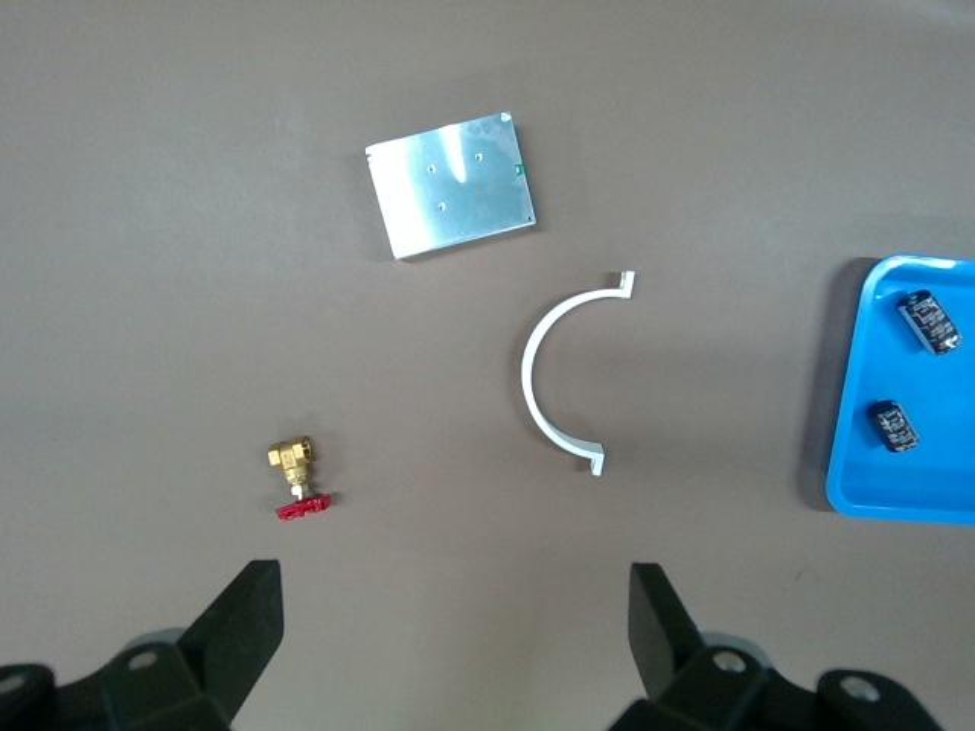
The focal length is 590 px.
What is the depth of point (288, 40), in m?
0.53
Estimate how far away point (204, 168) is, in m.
0.54
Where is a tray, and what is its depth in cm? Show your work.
Pixel: (853, 456)
Edges: (900, 256), (900, 520)
Apparent size = 520 - 256 = 264 px
Real size: about 26.3 cm
Distance = focal length * real size / apparent size = 590 * 26.3 / 264 = 58.8 cm
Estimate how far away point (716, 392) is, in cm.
59.7
